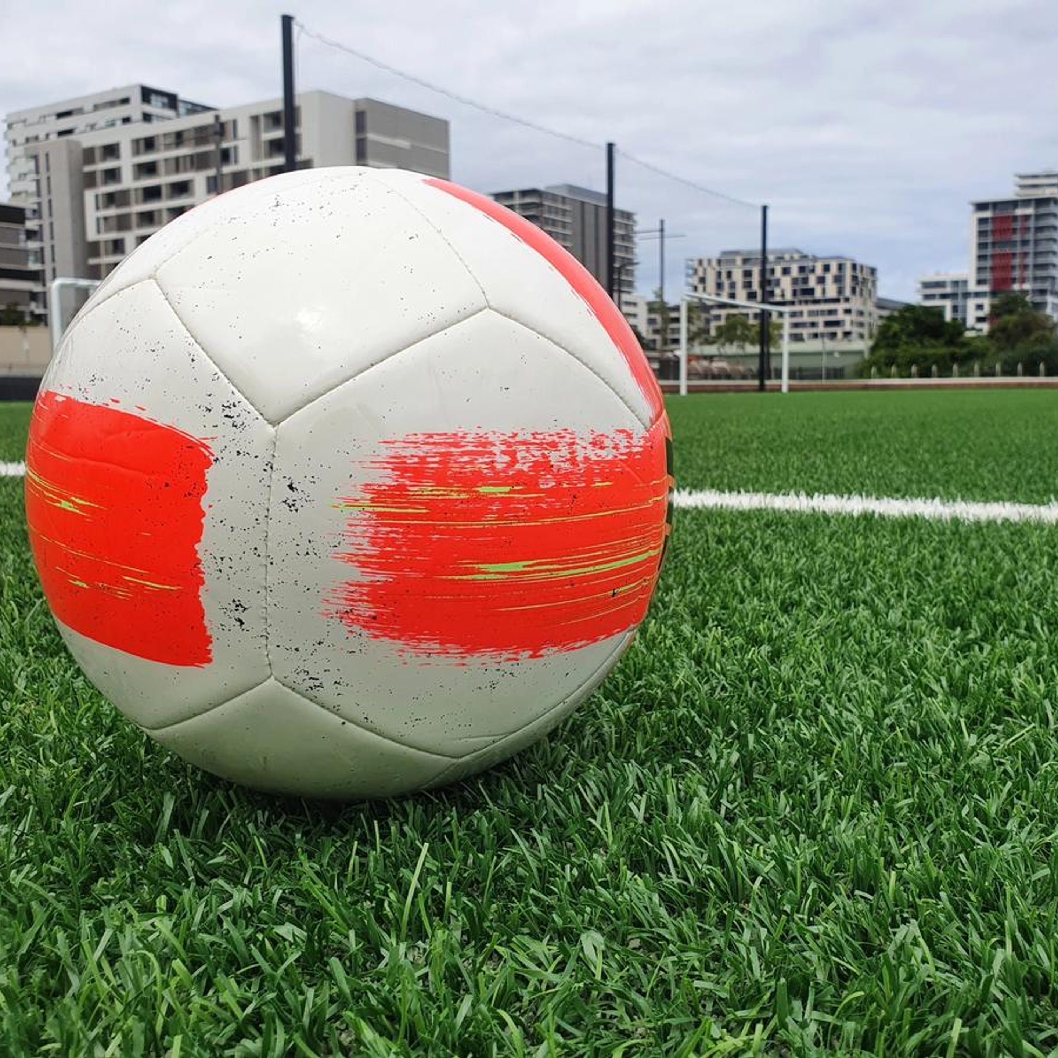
Query: Measure the straight-line distance from the soccer ball at x=348, y=484 to the point at x=268, y=243.
Result: Approx. 0.092 m
Query: Measure the straight-line distance from the point at x=208, y=270 to the point at x=293, y=293.
Result: Approx. 0.036 m
Query: How far does the soccer ball at x=348, y=484 lie from the point of view of this shot?
Result: Approx. 0.514 m
Query: depth from camera for the point at x=268, y=243
Result: Approx. 0.536 m
